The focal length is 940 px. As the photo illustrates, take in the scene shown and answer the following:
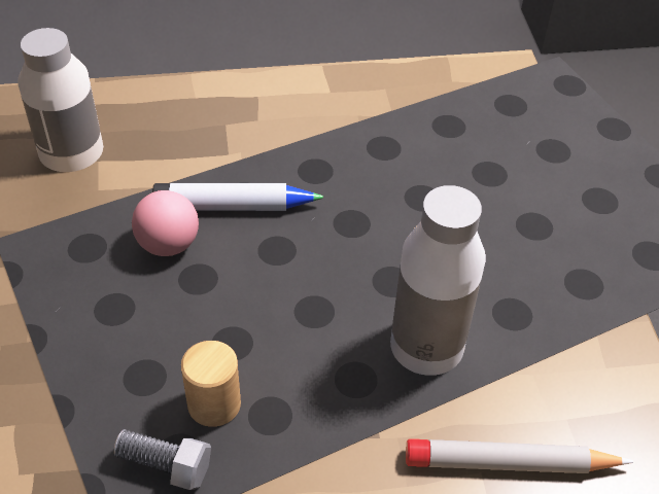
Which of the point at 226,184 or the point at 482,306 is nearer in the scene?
the point at 482,306

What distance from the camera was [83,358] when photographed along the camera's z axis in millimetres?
570

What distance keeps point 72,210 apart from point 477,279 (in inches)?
11.58

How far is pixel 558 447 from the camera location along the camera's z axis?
52.4cm

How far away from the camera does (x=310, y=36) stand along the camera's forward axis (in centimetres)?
214.4

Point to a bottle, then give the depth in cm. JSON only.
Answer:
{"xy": [59, 102], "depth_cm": 62.5}

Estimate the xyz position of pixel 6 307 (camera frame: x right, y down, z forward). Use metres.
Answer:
(-0.203, 0.038, 0.594)

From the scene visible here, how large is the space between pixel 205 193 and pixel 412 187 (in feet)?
0.481

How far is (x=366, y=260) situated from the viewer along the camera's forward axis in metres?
0.626

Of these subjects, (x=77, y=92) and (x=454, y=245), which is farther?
(x=77, y=92)

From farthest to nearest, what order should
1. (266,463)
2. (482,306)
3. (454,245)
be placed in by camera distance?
(482,306) → (266,463) → (454,245)

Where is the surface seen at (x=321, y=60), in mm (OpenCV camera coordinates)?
(-17, -413, 2090)

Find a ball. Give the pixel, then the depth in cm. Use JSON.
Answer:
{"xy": [165, 223], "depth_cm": 59.3}

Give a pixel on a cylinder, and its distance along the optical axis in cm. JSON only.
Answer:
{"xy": [211, 383], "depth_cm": 50.9}

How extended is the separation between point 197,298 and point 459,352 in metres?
0.169

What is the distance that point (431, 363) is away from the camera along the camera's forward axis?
55.9 centimetres

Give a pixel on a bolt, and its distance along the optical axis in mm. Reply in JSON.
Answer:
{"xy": [167, 457], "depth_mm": 509}

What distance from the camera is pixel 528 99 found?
73.7cm

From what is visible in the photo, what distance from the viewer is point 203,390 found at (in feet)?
1.678

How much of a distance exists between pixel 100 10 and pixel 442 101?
5.374 feet

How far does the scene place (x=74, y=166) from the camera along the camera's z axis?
2.199 feet
